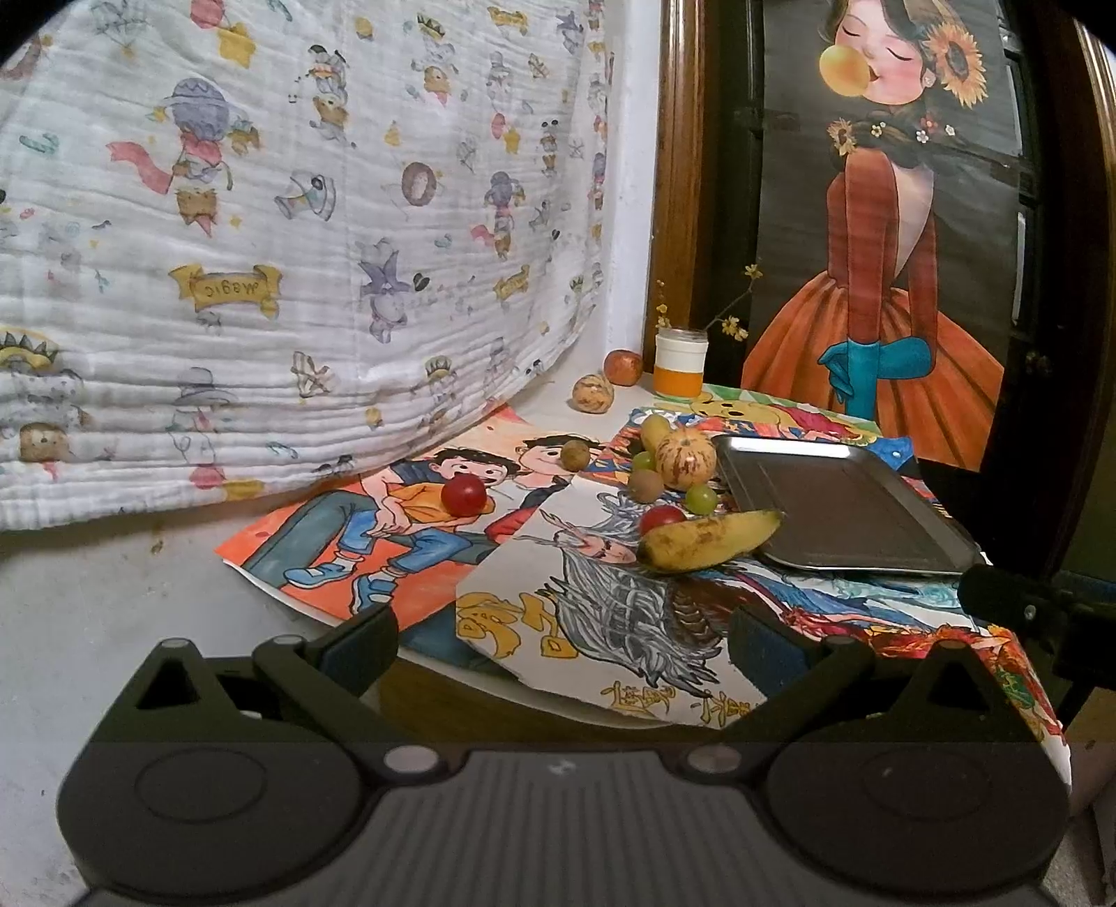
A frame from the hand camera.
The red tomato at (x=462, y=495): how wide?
0.033 m
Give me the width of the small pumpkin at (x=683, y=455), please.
0.050 m
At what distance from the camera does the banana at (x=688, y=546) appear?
0.295 m
